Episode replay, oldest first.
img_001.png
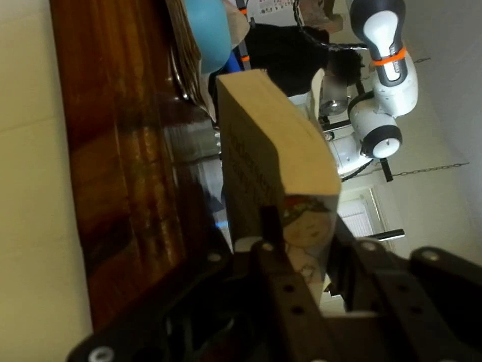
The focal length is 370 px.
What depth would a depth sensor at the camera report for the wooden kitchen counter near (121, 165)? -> Depth: 155 mm.
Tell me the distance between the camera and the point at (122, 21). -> Maybe 173 mm.
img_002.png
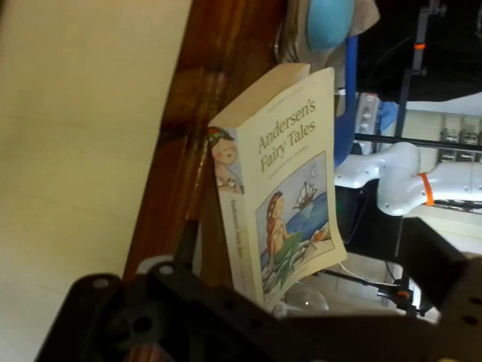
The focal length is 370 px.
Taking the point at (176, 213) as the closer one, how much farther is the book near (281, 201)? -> Around 54 mm, I think.
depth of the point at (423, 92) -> Somewhere near 1339 mm.
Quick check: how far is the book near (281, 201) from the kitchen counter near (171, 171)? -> ~95 mm
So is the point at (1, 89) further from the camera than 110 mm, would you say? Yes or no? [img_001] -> Yes.
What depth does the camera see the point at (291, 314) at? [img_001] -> Its depth is about 86 mm.
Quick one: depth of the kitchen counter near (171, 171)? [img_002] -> Approximately 243 mm.
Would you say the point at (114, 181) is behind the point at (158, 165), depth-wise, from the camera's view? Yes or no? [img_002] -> Yes.
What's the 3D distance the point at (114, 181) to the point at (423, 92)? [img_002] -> It's about 1292 mm.
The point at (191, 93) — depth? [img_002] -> Depth: 247 mm.
